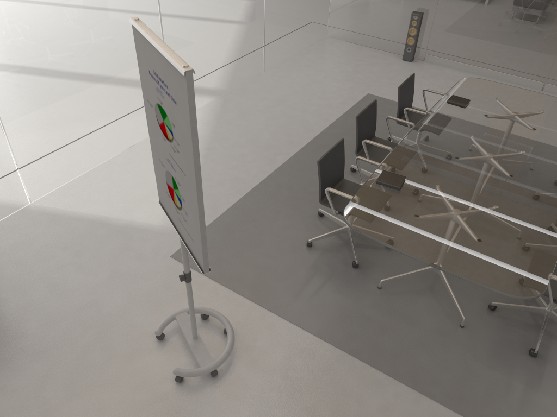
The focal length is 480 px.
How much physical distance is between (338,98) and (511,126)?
2478 mm

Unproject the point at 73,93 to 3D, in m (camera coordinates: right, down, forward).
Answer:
(-1.85, -1.05, 4.37)

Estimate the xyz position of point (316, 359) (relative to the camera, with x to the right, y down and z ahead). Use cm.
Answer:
(25, 101, 323)

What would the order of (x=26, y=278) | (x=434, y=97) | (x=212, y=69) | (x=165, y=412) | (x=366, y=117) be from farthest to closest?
1. (x=434, y=97)
2. (x=212, y=69)
3. (x=366, y=117)
4. (x=26, y=278)
5. (x=165, y=412)

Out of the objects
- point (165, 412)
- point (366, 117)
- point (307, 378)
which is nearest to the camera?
point (165, 412)

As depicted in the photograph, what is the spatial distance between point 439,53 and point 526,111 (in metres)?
2.96

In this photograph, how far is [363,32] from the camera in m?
7.73

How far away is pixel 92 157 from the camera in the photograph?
15.8ft

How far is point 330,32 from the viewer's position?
26.4 feet

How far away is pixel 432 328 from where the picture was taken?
3457mm

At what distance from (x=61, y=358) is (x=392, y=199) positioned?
249 cm

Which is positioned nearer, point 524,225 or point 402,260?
point 524,225

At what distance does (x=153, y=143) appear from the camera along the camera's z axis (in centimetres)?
253

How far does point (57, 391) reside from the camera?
9.82 ft

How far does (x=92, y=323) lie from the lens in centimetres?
340

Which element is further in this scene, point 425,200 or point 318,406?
point 425,200

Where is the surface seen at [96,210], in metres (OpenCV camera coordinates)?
(-1.65, 0.02, 4.37)

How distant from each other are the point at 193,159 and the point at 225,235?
87.3 inches

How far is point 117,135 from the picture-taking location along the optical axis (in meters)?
5.01

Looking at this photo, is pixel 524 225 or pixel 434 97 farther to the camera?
pixel 434 97

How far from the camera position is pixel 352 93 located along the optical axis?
6.46m

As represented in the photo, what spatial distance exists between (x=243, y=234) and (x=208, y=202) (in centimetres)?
57

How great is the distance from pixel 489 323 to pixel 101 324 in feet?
9.14
